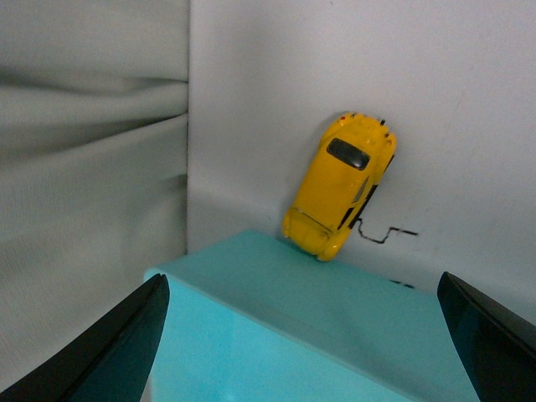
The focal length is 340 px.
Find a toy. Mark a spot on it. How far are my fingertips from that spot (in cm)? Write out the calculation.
Where the fingertips would meet: at (297, 276), depth ≈ 10.2 cm
Toy: at (340, 184), depth ≈ 20.9 cm
Ahead = object depth − fingertip depth = 20.9 − 10.2 = 10.7 cm
Right of the fingertips ≈ 3.6 cm
Down from the fingertips ≈ -3.5 cm
Straight-line distance = √(ahead² + right² + down²) = √(10.7² + 3.6² + (-3.5)²) = 11.8 cm
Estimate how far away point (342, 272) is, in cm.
24.7
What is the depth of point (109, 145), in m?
0.224
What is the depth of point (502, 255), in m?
0.210
